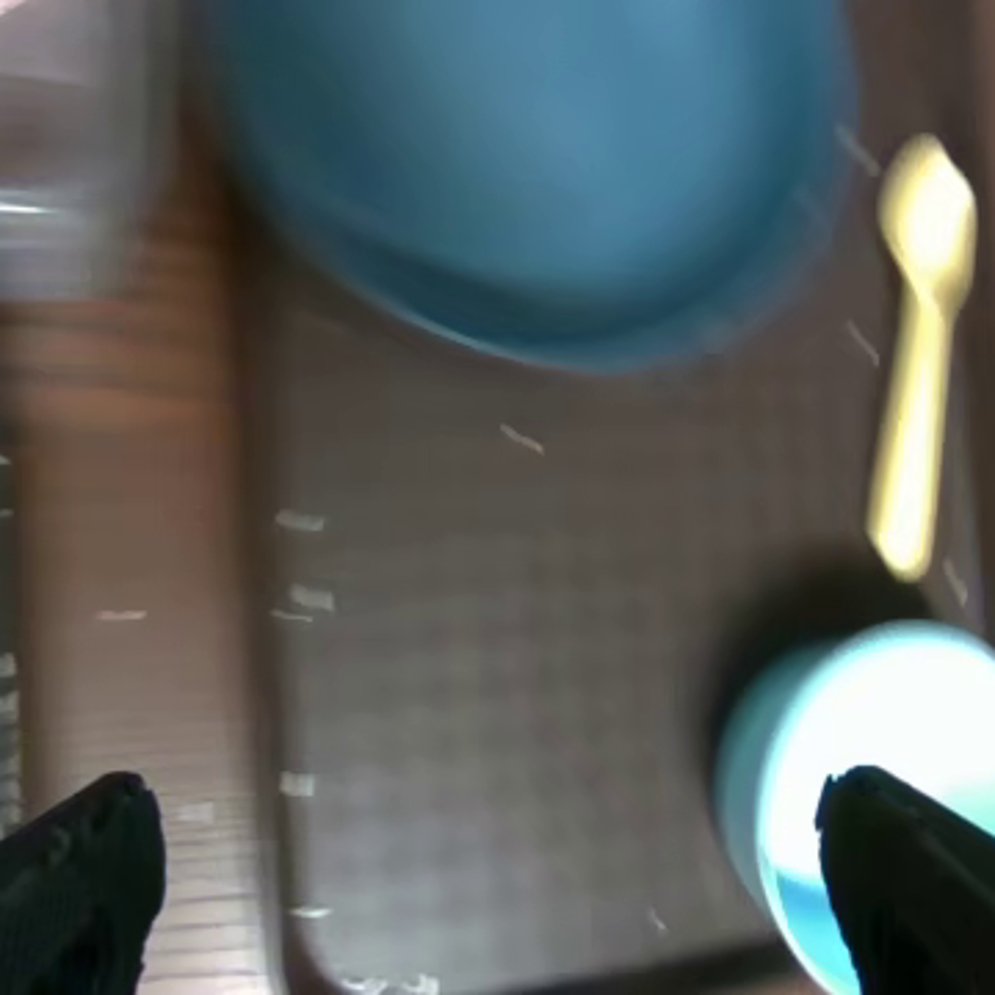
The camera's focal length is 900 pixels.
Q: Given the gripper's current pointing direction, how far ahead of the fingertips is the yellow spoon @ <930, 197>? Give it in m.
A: That'd be 0.303 m.
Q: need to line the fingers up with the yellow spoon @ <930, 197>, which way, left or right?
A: It's right for the yellow spoon @ <930, 197>.
